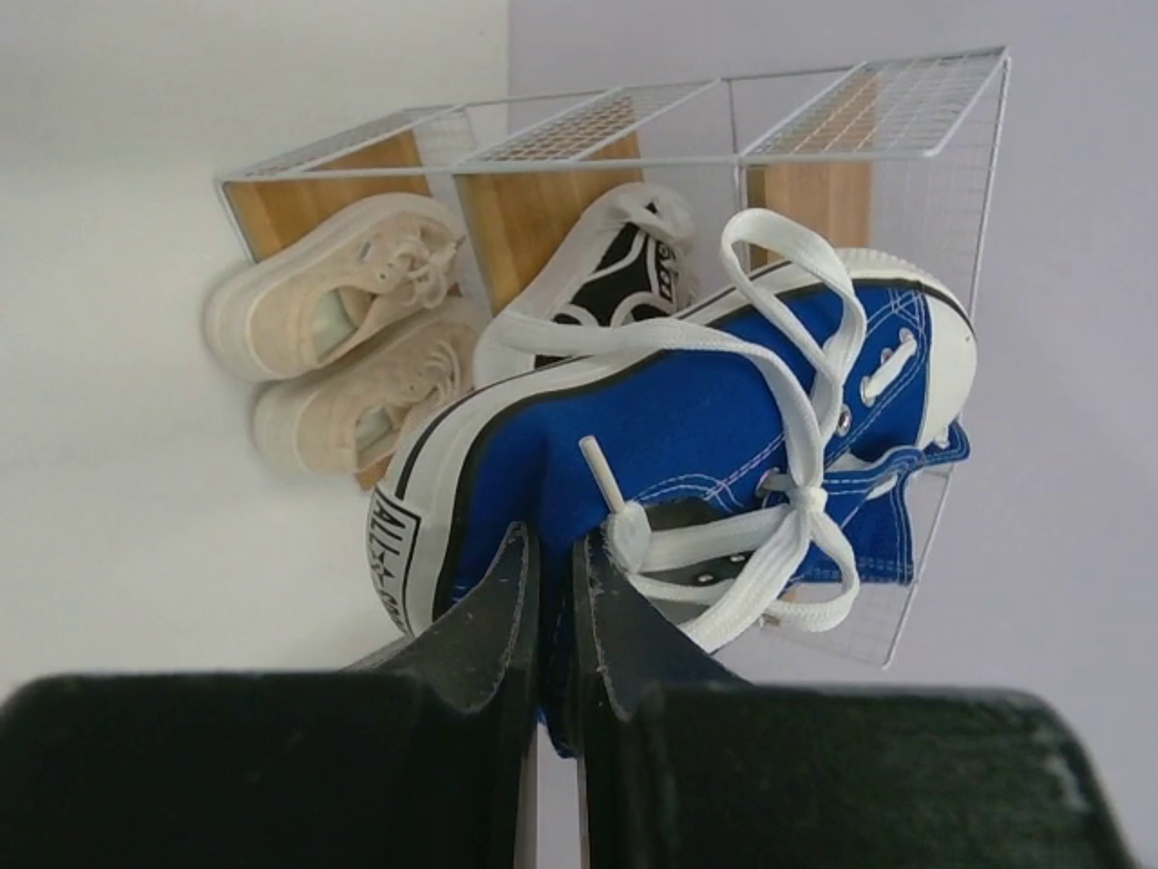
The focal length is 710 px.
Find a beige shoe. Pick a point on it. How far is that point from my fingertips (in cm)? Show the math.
Where the fingertips would meet: pixel (561, 537), depth ≈ 14.9 cm
Beige shoe: pixel (375, 263), depth ≈ 53.9 cm
Forward = object depth - fingertip depth = 53.9 - 14.9 = 39.0 cm
Right of the fingertips ≈ -15.1 cm
Down from the fingertips ≈ -15.5 cm
Distance = √(forward² + right² + down²) = √(39.0² + (-15.1)² + (-15.5)²) = 44.6 cm
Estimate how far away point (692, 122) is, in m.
0.511
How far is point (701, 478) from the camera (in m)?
0.157
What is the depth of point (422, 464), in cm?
14.2
